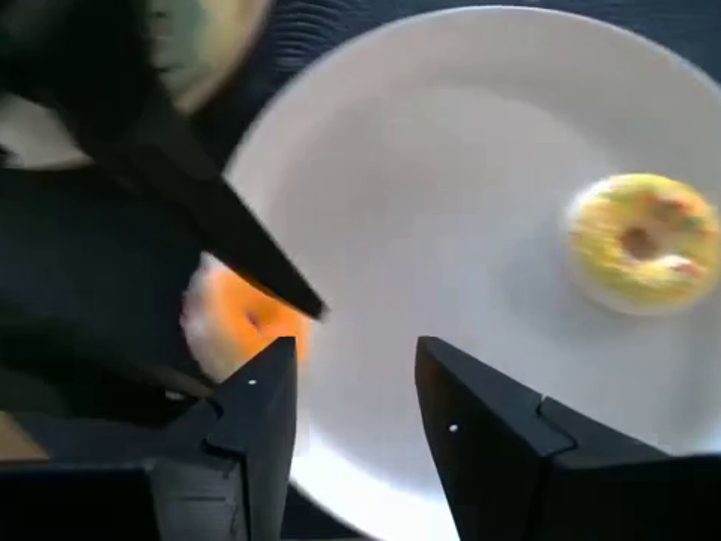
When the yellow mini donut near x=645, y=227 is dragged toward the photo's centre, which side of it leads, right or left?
left
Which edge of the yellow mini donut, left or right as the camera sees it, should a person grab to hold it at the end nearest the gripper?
left
